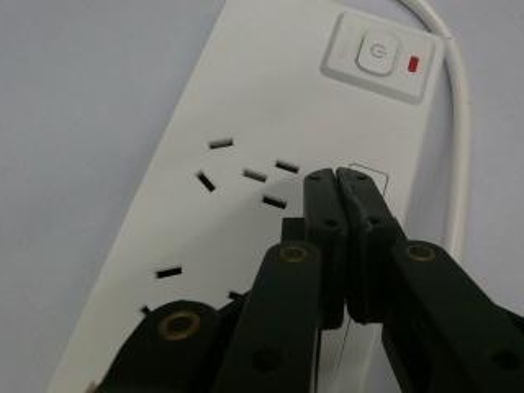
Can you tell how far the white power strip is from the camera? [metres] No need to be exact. 0.12 m.
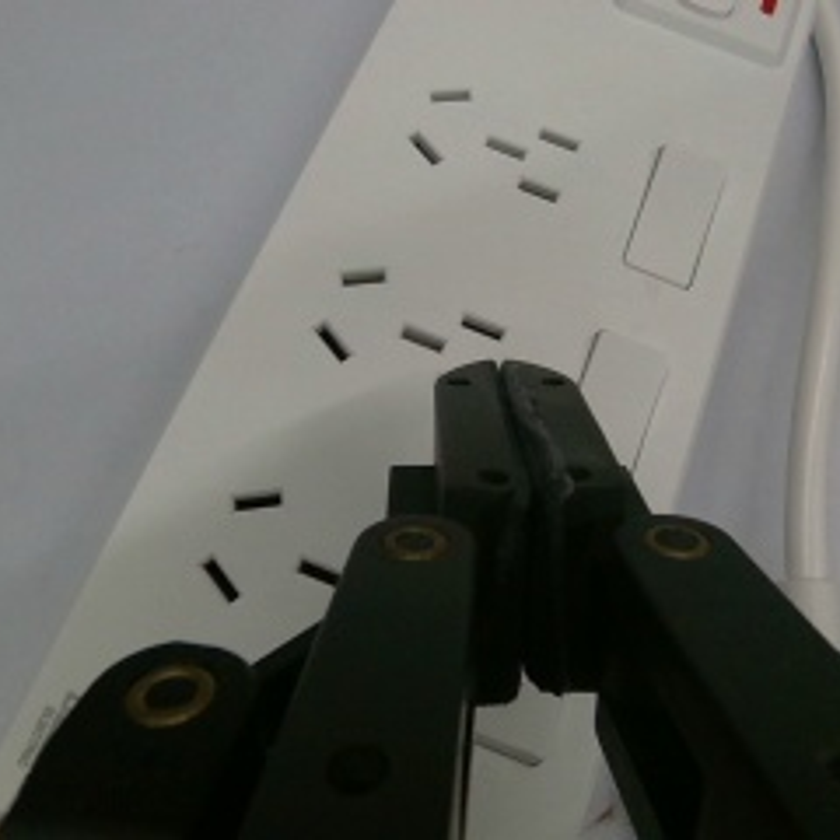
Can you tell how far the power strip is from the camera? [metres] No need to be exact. 0.14 m.
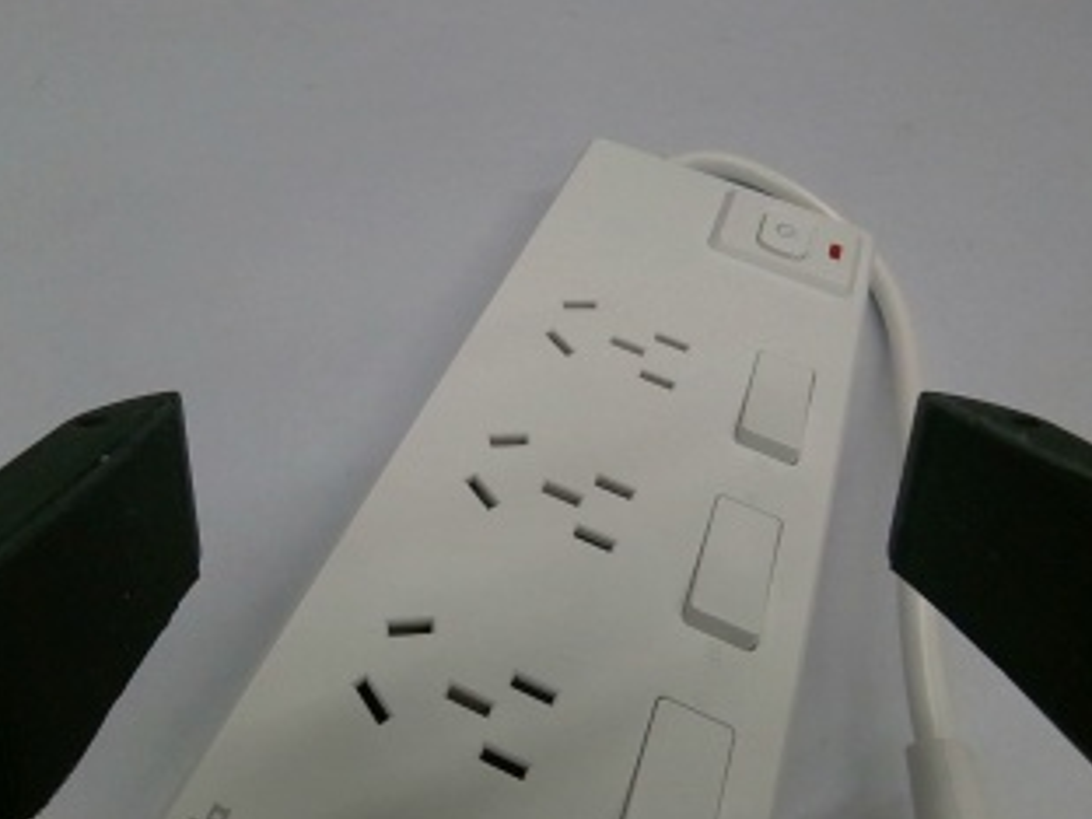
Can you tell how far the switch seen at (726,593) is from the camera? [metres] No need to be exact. 0.14 m.
